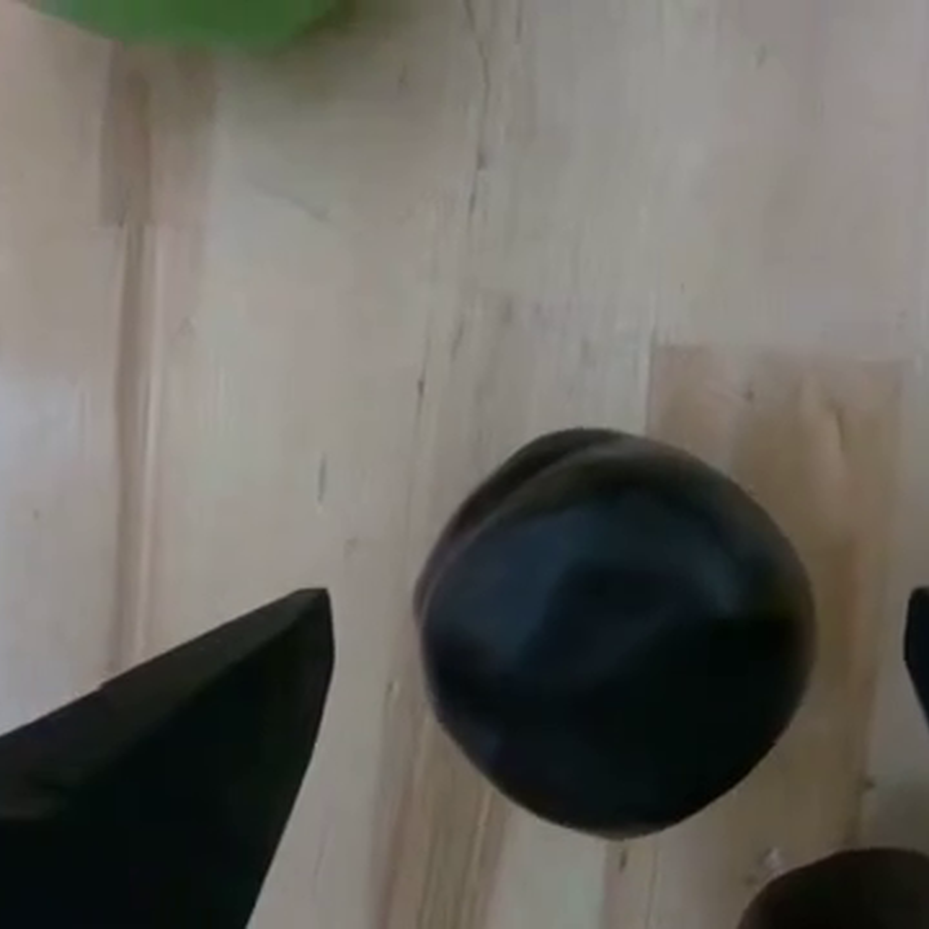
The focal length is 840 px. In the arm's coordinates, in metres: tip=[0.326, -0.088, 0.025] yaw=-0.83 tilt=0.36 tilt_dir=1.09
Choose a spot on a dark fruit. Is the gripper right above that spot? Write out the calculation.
Dark fruit: pixel (612, 594)
Going straight down, the gripper lands at: (626, 617)
Error right in the picture ≈ 0.000 m
Error up in the picture ≈ 0.004 m
Picture right, in the arm's axes = (cos(yaw), sin(yaw)) = (cos(-0.83), sin(-0.83)) = (0.675, -0.738)
Picture up, in the arm's axes = (-sin(yaw), cos(yaw)) = (0.738, 0.675)
Move = error right × picture right + error up × picture up = 0.000 × (0.675, -0.738) + 0.004 × (0.738, 0.675) = (0.003, 0.003) m
Target = tip + move = (0.326, -0.088) + (0.003, 0.003) = (0.329, -0.085) m
Length of the move = √(0.003² + 0.003²) = 0.004 m
Lined up (within 0.02 m)? 0.004 < 0.02, so yes
